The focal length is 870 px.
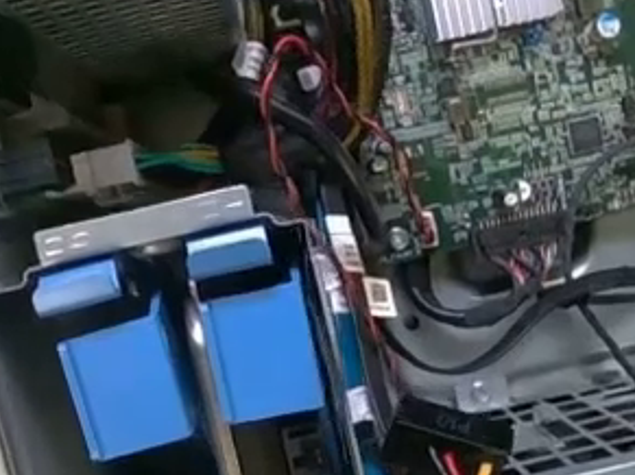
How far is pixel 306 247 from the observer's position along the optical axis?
0.582 feet

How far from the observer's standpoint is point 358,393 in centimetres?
23.3

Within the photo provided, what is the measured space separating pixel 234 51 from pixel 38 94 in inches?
3.88

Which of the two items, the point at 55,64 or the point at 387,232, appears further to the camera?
the point at 387,232

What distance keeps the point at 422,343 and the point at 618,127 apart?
0.341ft

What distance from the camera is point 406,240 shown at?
312mm

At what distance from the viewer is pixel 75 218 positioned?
0.691ft

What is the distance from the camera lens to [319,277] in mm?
177

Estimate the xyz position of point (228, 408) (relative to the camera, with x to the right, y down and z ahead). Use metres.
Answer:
(-0.018, 0.035, 0.173)

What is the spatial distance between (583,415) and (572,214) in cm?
6.9

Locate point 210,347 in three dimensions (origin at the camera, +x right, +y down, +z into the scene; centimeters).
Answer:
(-2.2, 2.3, 17.4)

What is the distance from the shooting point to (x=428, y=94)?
1.026 ft

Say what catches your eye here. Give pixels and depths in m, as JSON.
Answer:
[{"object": "disk", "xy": [341, 471], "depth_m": 0.181}]

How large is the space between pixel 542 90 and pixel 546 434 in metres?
0.121

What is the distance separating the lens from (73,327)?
17.7 centimetres

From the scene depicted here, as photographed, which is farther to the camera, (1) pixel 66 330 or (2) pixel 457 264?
(2) pixel 457 264

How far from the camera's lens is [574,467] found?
24.2cm

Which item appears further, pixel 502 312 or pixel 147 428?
pixel 502 312
